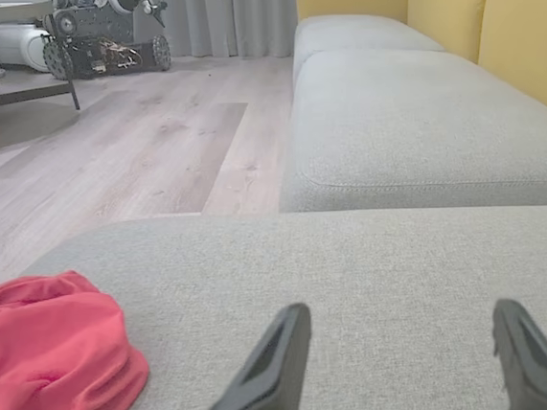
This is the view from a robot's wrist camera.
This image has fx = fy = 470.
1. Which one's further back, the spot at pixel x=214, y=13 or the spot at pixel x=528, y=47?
The spot at pixel x=214, y=13.
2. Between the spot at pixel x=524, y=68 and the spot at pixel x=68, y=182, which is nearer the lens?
The spot at pixel x=524, y=68.
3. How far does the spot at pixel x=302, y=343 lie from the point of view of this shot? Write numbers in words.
Ten centimetres.
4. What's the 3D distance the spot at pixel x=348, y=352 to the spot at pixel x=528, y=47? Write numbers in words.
One hundred seventeen centimetres.
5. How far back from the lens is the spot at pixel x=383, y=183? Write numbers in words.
Sixty-five centimetres.
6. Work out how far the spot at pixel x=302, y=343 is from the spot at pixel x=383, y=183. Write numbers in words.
Fifty-eight centimetres.
